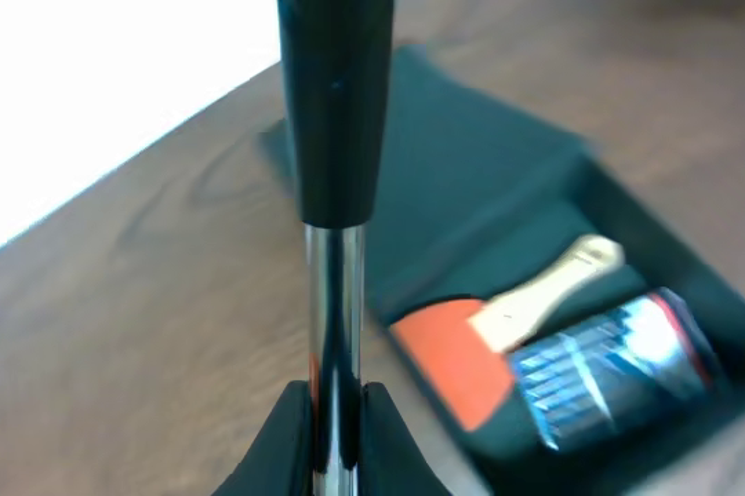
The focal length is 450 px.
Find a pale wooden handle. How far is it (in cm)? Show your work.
Position in the image: (511, 317)
Edges: (481, 337), (616, 244)
Size in the image = √((616 - 481)² + (337 - 244)²) = 164 px
Real size ≈ 13.2 cm
Distance from the camera = focal length · real size / size in the image = 450 · 13.2 / 164 = 36.2 cm
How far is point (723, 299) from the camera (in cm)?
28.9
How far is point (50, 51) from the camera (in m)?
0.384
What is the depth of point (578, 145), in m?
0.328
